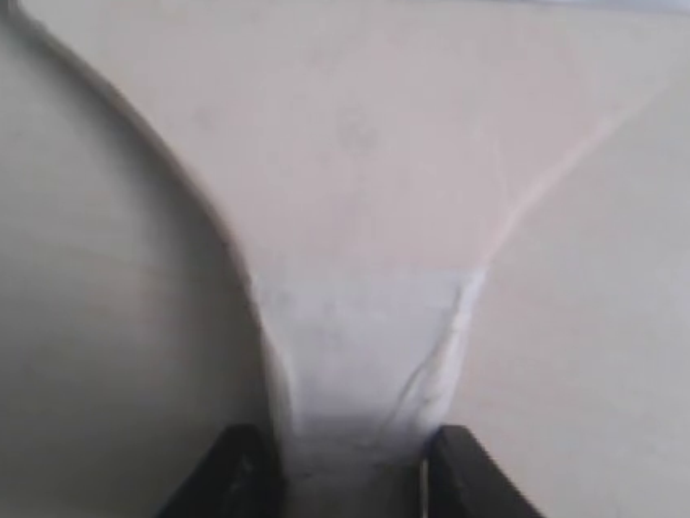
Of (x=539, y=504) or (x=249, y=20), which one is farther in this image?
(x=539, y=504)

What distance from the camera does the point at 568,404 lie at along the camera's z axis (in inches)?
5.05

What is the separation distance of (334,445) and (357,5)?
59mm

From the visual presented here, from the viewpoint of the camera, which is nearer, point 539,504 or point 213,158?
point 213,158

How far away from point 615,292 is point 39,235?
88 millimetres

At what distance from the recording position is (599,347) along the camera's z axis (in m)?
0.127

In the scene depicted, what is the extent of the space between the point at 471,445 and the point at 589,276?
34 millimetres

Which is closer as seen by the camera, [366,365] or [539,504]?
[366,365]

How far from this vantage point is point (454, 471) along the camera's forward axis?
0.101m

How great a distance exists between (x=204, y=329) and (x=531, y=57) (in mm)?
61

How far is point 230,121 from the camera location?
0.103 meters

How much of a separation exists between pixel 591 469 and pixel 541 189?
0.164 ft

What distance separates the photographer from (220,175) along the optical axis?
104mm

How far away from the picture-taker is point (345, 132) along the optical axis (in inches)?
4.11

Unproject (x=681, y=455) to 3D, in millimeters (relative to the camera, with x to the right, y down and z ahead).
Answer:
(55, 32, 131)

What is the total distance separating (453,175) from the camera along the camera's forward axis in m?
0.106

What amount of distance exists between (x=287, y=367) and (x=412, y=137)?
0.114 ft

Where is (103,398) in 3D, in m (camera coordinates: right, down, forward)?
(-0.037, 0.021, 0.121)

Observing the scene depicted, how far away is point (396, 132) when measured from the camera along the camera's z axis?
0.105m

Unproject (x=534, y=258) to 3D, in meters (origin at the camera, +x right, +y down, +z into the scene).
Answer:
(0.029, 0.000, 0.123)

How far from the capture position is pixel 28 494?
4.84 inches
